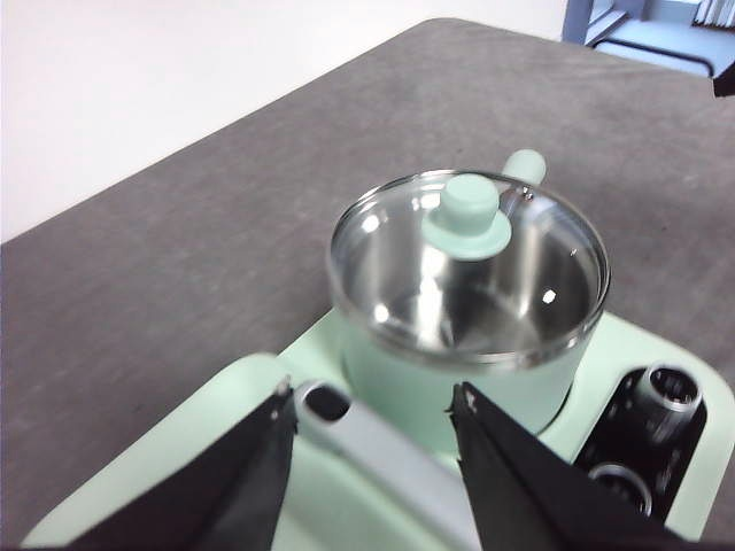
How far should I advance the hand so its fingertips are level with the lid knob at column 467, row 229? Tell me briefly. 16.0 centimeters along the approach axis.
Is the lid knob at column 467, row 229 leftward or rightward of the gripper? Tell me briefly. Right.
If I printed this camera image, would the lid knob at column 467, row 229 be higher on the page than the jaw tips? Yes.
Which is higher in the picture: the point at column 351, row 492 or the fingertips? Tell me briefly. The fingertips are higher in the picture.
